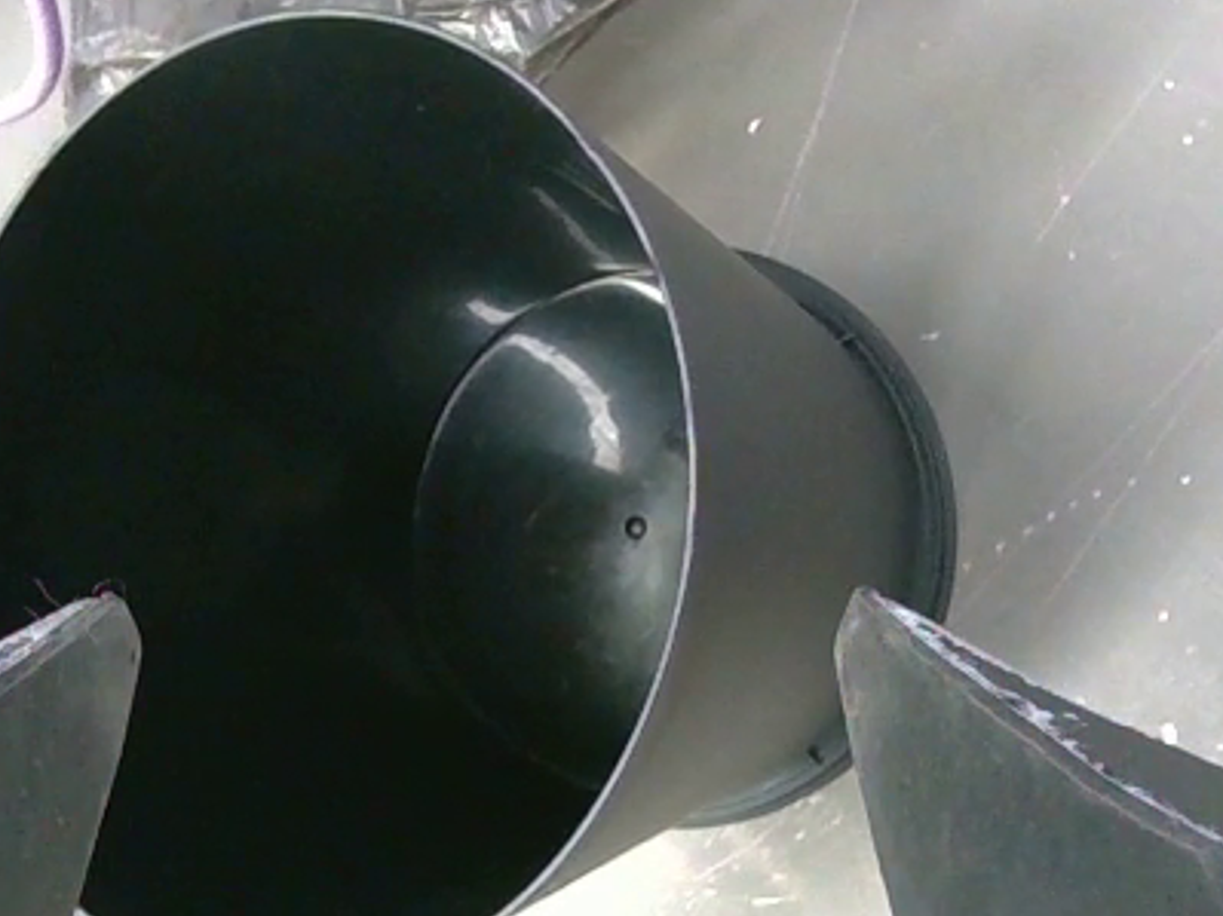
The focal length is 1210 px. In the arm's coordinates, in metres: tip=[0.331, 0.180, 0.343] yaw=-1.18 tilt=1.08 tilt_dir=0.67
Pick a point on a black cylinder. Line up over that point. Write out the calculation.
Black cylinder: pixel (485, 494)
Spot straight below the gripper: (701, 626)
Error right in the picture ≈ -0.161 m
Error up in the picture ≈ 0.055 m
Picture right, in the arm's axes = (cos(yaw), sin(yaw)) = (cos(-1.18), sin(-1.18)) = (0.381, -0.925)
Picture up, in the arm's axes = (-sin(yaw), cos(yaw)) = (0.925, 0.381)
Move = error right * picture right + error up * picture up = -0.161 * (0.381, -0.925) + 0.055 * (0.925, 0.381) = (-0.010, 0.170) m
Target = tip + move = (0.331, 0.180) + (-0.010, 0.170) = (0.321, 0.350) m
Length of the move = sqrt((-0.010)^2 + 0.170^2) = 0.170 m
Lined up to begin with (within 0.02 m)? 0.170 >= 0.02, so no
